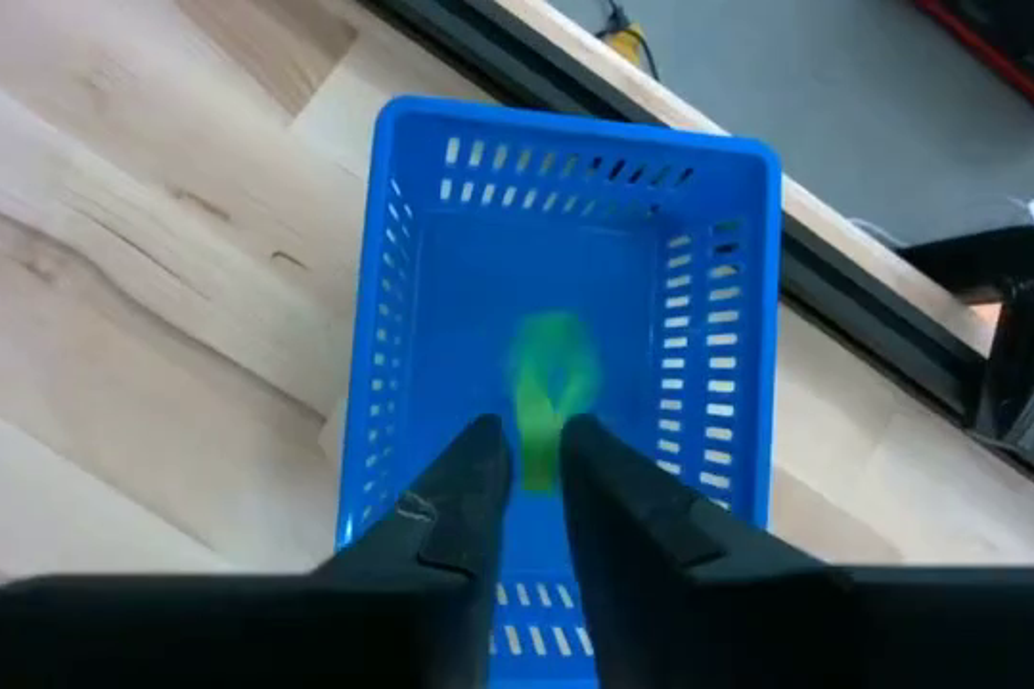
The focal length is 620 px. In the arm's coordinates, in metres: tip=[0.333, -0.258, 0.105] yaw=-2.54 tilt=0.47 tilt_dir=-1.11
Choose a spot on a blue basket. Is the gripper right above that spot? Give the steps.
Blue basket: at (594, 219)
Going straight down, the gripper lands at: (491, 425)
Offset right in the image ≈ 0.034 m
Offset up in the image ≈ 0.070 m
Image right, in the arm's axes = (cos(yaw), sin(yaw)) = (cos(-2.54), sin(-2.54)) = (-0.824, -0.566)
Image up, in the arm's axes = (-sin(yaw), cos(yaw)) = (0.566, -0.824)
Move = offset right * image right + offset up * image up = 0.034 * (-0.824, -0.566) + 0.070 * (0.566, -0.824) = (0.012, -0.077) m
New position = tip + move = (0.333, -0.258) + (0.012, -0.077) = (0.345, -0.335) m
Length of the move = sqrt(0.012^2 + (-0.077)^2) = 0.078 m
Lined up (within 0.02 m)? 0.078 >= 0.02, so no
